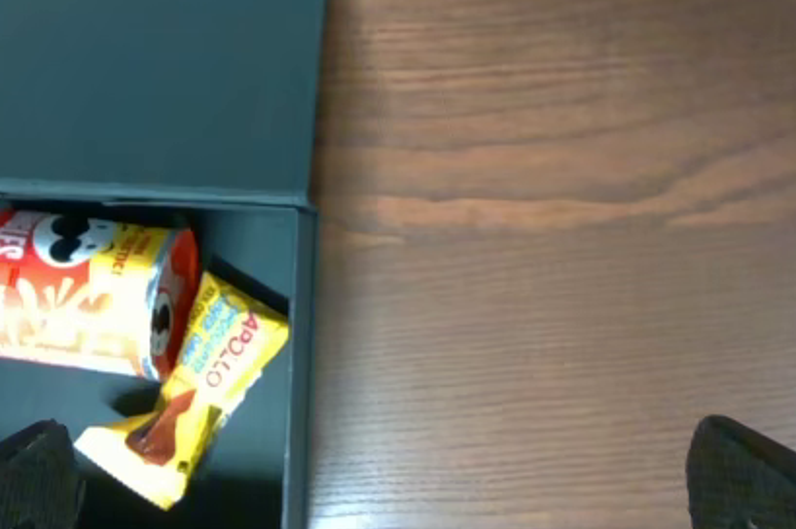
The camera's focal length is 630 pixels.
### which is further from the gripper's fingertips, the lid at (80, 63) or the can at (51, 288)? give the object's name.
lid

### In the wrist camera's frame, what's the left/right, up/down and forward/back translation from the lid at (80, 63) to the yellow snack packet at (146, 450)? Use millimeters. Roughly is fine. Positive means right and down and forward.
(18, 175, 28)

